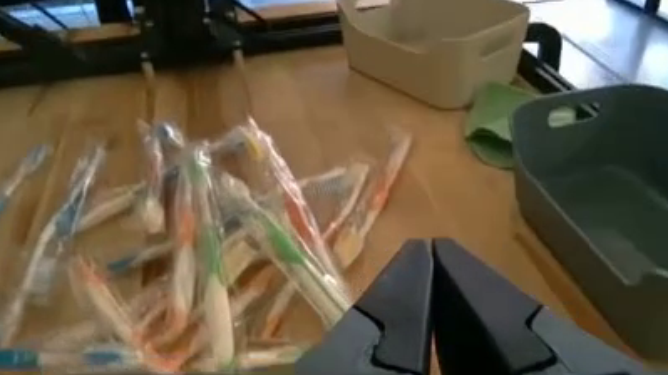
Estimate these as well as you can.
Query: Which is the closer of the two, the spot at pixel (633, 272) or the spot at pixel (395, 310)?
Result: spot at pixel (395, 310)
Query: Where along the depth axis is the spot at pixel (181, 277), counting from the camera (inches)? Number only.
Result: 14.0
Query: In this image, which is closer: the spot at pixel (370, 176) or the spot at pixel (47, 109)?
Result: spot at pixel (370, 176)
